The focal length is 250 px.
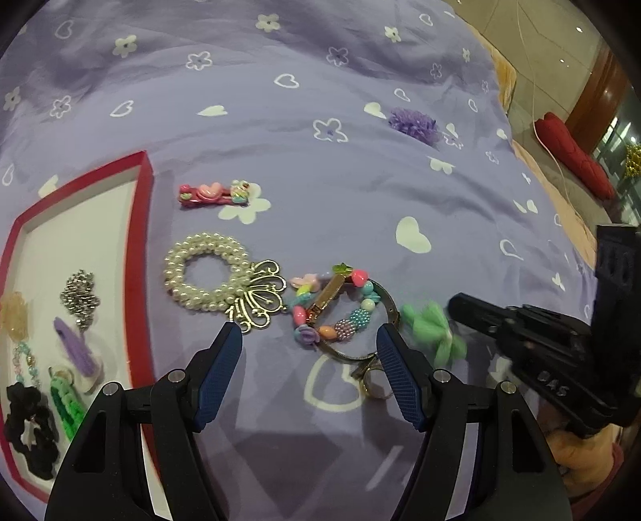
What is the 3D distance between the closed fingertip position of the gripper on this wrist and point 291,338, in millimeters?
21

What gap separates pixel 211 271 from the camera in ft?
0.521

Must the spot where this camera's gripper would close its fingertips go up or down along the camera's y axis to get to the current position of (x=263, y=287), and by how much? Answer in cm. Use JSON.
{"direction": "up", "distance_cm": 2.0}

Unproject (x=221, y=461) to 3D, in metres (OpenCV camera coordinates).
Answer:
(-0.048, 0.107, 0.096)

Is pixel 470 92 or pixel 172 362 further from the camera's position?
pixel 470 92

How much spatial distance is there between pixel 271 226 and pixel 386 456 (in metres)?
0.178

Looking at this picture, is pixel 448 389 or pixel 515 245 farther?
pixel 515 245

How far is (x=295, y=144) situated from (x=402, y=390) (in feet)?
0.770

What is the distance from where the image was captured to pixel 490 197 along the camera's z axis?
0.258 meters

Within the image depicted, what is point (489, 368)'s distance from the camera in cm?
14.0

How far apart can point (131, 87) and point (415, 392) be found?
45.8 cm

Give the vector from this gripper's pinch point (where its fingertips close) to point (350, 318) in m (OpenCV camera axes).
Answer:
(0.026, 0.000, 0.022)

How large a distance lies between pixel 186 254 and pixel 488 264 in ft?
0.886

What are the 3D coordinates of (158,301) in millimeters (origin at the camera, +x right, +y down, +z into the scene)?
(-100, 25, 140)

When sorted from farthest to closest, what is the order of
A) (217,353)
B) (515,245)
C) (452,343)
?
1. (515,245)
2. (452,343)
3. (217,353)

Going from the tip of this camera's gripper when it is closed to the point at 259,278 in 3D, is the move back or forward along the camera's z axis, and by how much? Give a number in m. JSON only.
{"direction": "forward", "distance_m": 0.028}

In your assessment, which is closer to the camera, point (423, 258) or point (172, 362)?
point (172, 362)

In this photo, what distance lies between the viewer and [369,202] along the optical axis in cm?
21.4

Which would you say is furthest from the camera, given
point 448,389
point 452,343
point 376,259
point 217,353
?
point 376,259

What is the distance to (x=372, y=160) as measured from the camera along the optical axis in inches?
9.66

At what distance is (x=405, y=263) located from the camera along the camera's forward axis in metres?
0.190

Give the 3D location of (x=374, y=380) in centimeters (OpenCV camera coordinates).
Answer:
(4.0, 7.1, 13.5)

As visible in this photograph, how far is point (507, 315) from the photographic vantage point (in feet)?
0.387

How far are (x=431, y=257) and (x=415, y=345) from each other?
0.085 metres

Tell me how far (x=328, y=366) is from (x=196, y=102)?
0.322 metres

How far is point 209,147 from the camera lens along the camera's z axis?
0.213 metres

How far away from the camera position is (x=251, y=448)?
4.11 inches
